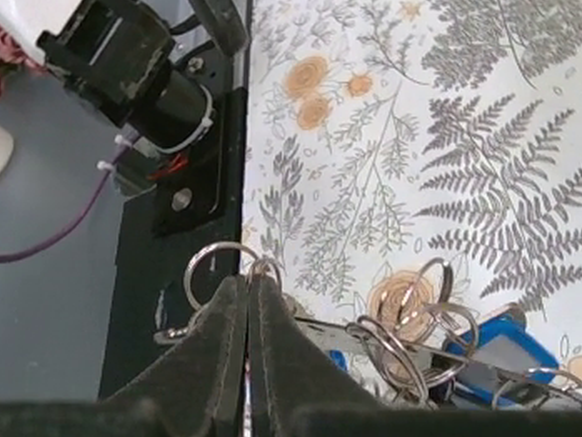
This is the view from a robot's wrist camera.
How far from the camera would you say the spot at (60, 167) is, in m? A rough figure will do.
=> Close to 0.68 metres.
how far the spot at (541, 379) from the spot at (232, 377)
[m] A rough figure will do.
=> About 0.24 metres apart.
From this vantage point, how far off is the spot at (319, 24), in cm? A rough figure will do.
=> Maybe 53 centimetres.
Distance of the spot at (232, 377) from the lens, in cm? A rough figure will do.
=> Approximately 9 centimetres.
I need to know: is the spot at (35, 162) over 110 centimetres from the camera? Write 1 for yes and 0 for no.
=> 0
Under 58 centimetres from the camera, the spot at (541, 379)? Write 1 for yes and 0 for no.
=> 1
